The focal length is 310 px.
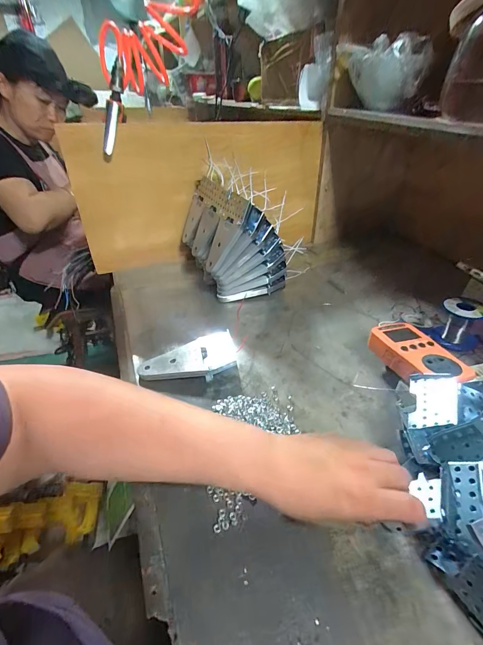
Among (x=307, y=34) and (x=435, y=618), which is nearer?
(x=435, y=618)

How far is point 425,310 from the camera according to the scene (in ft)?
1.86

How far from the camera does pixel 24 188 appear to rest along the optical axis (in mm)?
876

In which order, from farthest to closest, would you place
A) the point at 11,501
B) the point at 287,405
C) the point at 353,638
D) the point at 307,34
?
the point at 11,501
the point at 307,34
the point at 287,405
the point at 353,638

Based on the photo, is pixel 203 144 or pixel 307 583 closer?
pixel 307 583

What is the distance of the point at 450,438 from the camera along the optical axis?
0.970 feet

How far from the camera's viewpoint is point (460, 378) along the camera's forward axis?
34.2cm

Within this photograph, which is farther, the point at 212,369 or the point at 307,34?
the point at 307,34

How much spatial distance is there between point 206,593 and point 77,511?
0.99m

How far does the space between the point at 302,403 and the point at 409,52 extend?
0.56m

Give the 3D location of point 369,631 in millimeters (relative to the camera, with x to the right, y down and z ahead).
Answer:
(97, 234, 231)

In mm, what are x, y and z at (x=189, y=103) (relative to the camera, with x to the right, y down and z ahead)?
(-265, -1115, 1570)

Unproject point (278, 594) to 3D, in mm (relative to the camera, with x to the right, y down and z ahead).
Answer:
(30, 221, 248)

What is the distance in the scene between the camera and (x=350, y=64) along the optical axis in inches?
22.24

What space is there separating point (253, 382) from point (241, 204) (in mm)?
283

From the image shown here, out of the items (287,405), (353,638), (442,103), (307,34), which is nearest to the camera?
(353,638)

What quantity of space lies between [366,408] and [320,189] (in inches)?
22.37

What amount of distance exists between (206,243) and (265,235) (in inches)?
4.65

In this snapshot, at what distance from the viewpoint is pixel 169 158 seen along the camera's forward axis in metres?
0.57

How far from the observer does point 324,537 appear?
0.918 feet

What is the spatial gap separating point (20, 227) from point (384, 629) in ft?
3.85

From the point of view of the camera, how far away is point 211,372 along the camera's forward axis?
428mm

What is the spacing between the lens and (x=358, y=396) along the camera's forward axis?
0.41 metres
